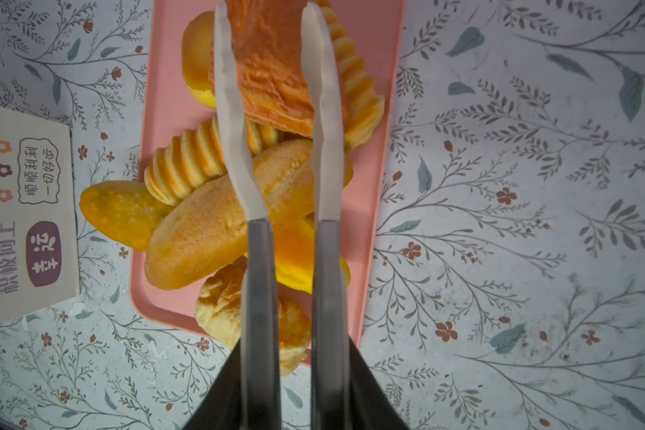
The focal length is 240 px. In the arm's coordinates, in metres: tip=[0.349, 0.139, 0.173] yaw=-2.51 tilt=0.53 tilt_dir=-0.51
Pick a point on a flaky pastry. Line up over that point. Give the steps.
Flaky pastry: at (270, 68)
Spot straight below the gripper: (293, 345)
Gap right in the picture ≈ -0.032 m
Gap up in the picture ≈ 0.140 m
Picture right, in the arm's axes = (cos(yaw), sin(yaw)) = (cos(-2.51), sin(-2.51)) = (-0.807, -0.590)
Picture up, in the arm's axes = (-sin(yaw), cos(yaw)) = (0.590, -0.807)
Move = gap right × picture right + gap up × picture up = -0.032 × (-0.807, -0.590) + 0.140 × (0.590, -0.807) = (0.108, -0.094) m
Goal = tip + move = (0.349, 0.139) + (0.108, -0.094) = (0.457, 0.045) m
Length of the move = √(0.108² + (-0.094)²) = 0.143 m
Lined up before moving (within 0.02 m)? 0.143 ≥ 0.02, so no
